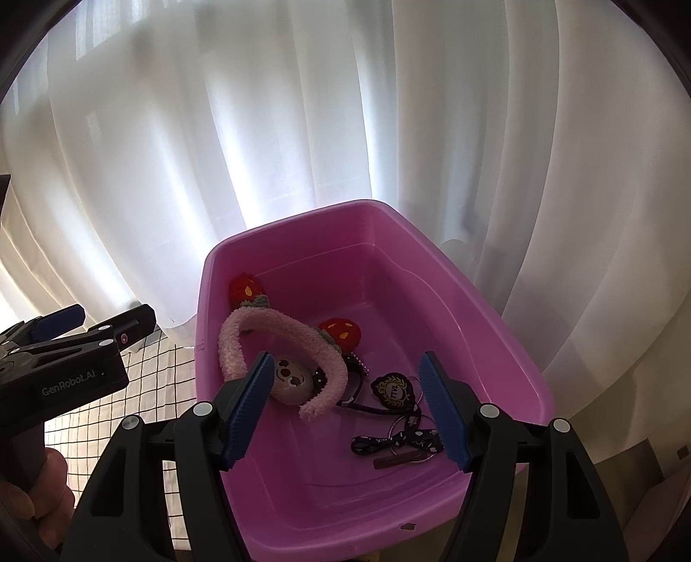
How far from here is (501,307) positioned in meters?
0.355

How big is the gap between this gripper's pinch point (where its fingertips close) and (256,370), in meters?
0.047

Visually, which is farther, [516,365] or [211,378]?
[211,378]

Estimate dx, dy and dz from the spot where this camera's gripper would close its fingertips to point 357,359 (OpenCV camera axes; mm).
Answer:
(16, 54, 225)

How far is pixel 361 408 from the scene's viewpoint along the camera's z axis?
32.0 cm

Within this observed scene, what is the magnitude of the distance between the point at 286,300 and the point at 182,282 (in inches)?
6.76

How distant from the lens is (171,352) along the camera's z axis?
1.420 feet

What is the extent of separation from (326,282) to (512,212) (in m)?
0.283

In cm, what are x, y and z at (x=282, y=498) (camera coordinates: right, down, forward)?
(-5.9, 19.2, 19.0)

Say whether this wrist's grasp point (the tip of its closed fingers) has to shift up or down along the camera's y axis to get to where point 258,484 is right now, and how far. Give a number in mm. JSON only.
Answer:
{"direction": "down", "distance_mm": 120}

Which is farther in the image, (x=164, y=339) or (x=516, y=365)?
(x=164, y=339)

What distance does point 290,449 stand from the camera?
0.956ft

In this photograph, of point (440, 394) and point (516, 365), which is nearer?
point (440, 394)

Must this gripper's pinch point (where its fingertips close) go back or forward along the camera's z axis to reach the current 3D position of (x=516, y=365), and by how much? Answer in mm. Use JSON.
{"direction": "forward", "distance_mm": 34}

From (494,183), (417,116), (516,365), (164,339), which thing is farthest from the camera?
(164,339)

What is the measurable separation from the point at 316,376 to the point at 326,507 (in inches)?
6.76

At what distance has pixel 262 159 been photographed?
12.89 inches

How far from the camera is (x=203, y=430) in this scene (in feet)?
0.210

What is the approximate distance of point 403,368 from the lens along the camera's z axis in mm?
361

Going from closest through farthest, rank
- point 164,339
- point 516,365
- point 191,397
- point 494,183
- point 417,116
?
point 516,365 < point 417,116 < point 494,183 < point 191,397 < point 164,339

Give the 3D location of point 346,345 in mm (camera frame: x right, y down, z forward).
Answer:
(2, 67, 337)

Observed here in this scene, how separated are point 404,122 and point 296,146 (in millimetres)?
152

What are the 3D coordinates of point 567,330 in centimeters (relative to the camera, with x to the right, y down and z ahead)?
(23.0, 3.8, 20.1)

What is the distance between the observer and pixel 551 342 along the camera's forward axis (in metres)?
0.228

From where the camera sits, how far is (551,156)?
0.169 meters

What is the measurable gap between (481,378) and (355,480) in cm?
19.2

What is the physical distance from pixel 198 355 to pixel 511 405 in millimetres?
267
